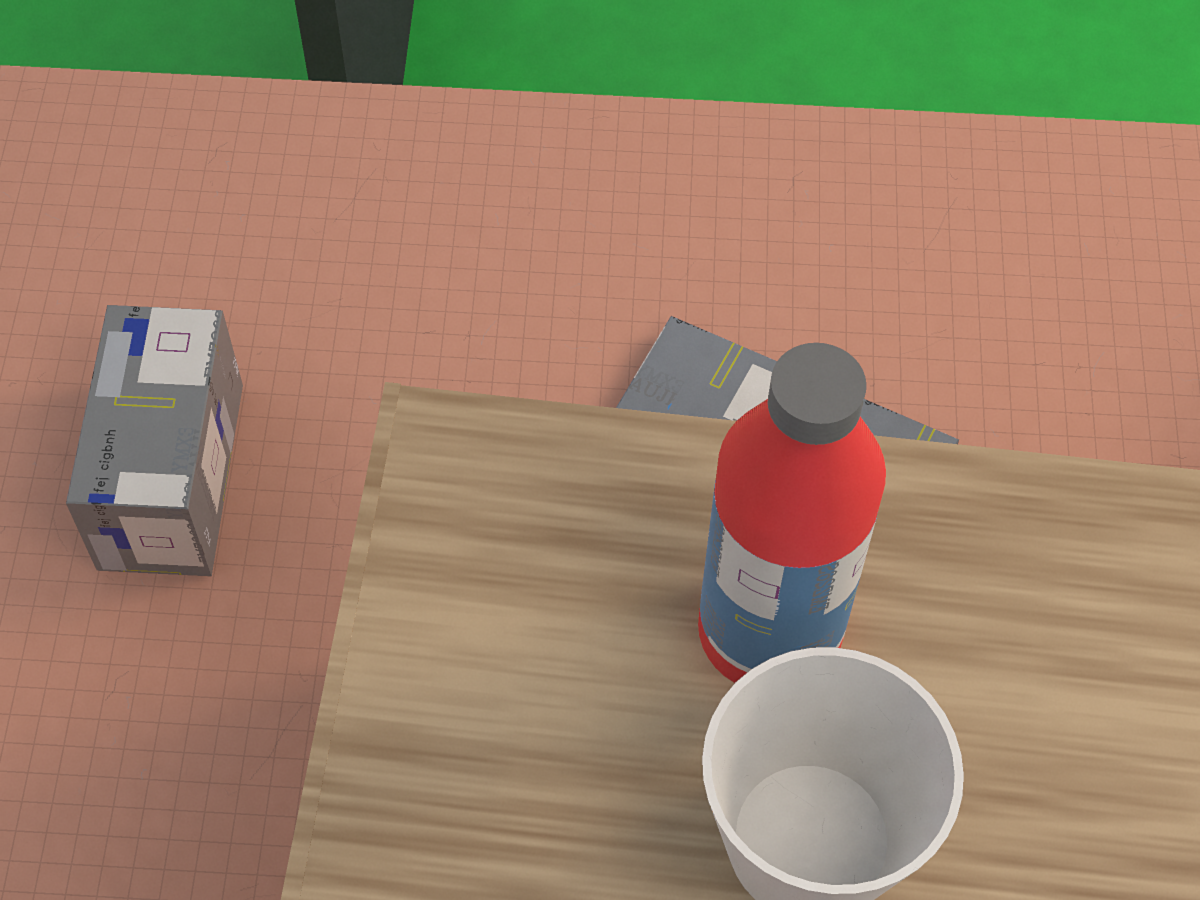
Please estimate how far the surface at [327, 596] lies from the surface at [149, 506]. about 11.4 cm
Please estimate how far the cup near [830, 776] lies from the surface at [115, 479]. about 44.5 cm
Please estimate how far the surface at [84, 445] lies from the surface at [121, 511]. about 4.2 cm
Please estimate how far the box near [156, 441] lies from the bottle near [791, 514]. about 48.0 cm
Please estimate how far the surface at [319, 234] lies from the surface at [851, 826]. about 59.0 cm
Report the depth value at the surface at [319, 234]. about 120.3 cm
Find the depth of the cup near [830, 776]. about 75.5 cm
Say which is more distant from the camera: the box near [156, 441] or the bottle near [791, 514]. the box
